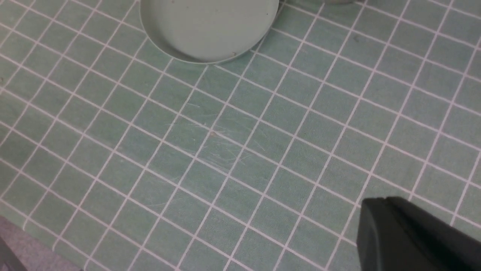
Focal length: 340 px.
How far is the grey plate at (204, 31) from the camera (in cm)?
45.8
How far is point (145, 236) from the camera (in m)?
0.407
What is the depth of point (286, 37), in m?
0.455
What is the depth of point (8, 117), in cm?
47.2
